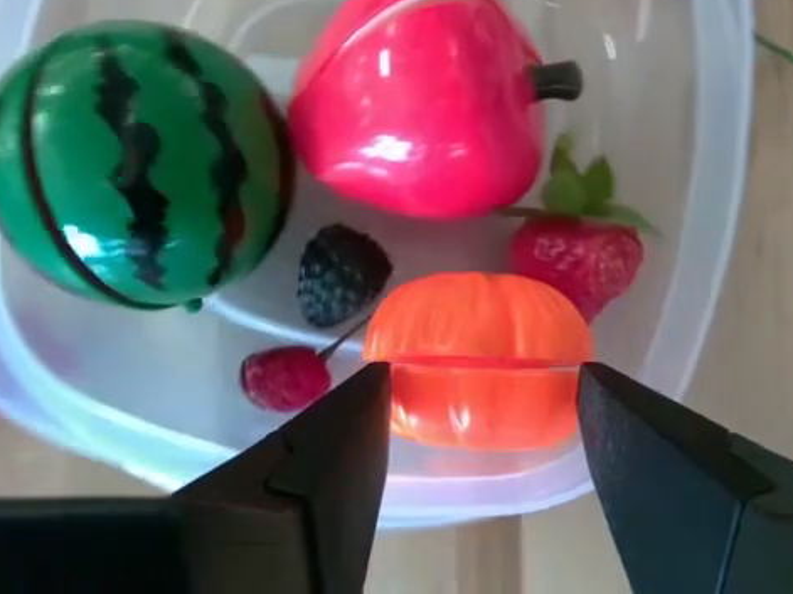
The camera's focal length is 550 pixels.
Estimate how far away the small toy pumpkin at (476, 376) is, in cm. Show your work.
Physical size ≈ 3.6 cm
Endpoints: (472, 448), (482, 274)
Size in pixels = √((482 - 472)² + (448 - 274)²) = 174 px
Depth = focal length · physical size / size in pixels = 550 · 3.6 / 174 = 11.4 cm
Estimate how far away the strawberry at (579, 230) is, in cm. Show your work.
Physical size ≈ 3.3 cm
Endpoints: (542, 201), (636, 275)
Size in pixels = √((636 - 542)² + (275 - 201)²) = 120 px
Depth = focal length · physical size / size in pixels = 550 · 3.3 / 120 = 15.1 cm
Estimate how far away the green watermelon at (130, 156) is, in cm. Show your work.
Physical size ≈ 5.6 cm
Endpoints: (64, 34), (206, 294)
Size in pixels = √((206 - 64)² + (294 - 34)²) = 296 px
Depth = focal length · physical size / size in pixels = 550 · 5.6 / 296 = 10.4 cm
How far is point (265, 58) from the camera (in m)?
0.162
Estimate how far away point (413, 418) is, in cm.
10.5
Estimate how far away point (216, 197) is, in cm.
10.5
